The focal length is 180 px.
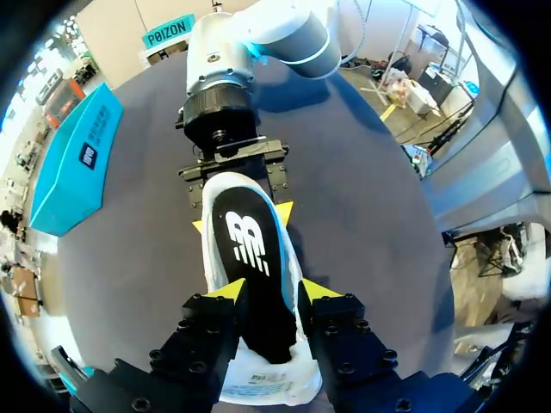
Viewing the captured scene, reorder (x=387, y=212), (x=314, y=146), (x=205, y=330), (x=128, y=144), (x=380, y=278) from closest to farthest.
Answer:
(x=205, y=330) < (x=380, y=278) < (x=387, y=212) < (x=314, y=146) < (x=128, y=144)

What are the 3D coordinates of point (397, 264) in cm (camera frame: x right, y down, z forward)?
(18.9, 8.3, 22.4)

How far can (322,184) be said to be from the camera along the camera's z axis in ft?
0.869

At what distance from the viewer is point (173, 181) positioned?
10.80 inches

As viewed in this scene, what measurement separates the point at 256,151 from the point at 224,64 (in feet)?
0.394

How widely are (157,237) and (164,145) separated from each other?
0.183 metres

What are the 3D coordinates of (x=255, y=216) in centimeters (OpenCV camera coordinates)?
(-1.3, 0.4, 12.3)

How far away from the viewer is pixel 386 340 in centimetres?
18.8

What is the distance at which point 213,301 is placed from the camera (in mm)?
86

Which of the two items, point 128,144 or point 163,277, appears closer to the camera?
point 163,277

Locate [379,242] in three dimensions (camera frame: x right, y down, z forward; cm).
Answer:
(15.7, 4.7, 23.6)

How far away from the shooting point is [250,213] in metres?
0.123

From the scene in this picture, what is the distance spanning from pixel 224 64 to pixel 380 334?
425 mm

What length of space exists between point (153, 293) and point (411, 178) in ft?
1.613

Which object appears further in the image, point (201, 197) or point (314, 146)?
point (314, 146)

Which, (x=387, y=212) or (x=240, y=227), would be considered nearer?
(x=240, y=227)

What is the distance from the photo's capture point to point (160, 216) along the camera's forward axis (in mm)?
256

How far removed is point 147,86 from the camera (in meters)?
0.394

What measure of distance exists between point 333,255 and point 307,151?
167 mm

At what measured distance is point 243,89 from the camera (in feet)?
0.461

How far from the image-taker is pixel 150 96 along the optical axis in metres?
0.367

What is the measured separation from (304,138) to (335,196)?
11.5 cm

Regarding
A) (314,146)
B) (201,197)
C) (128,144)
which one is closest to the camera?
(201,197)
